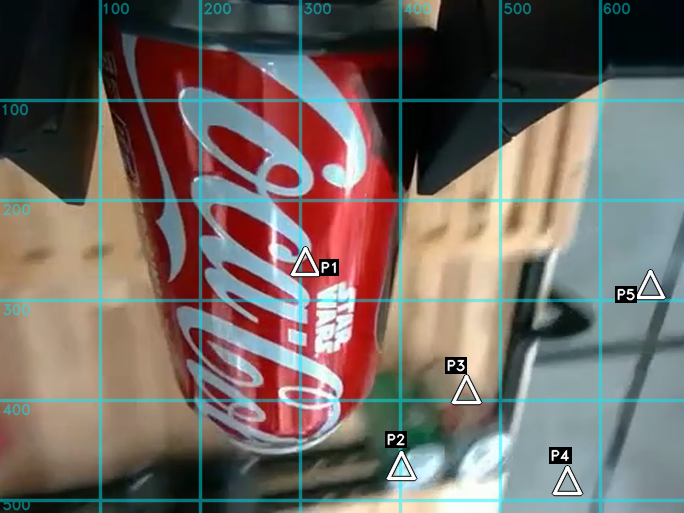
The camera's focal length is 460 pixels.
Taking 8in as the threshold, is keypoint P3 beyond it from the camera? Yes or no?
Yes.

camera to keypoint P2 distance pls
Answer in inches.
16.2in.

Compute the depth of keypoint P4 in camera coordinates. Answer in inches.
82.2in.

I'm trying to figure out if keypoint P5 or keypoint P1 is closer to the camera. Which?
Keypoint P1.

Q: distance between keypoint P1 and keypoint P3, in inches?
17.7in.

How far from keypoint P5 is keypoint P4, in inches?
39.6in.

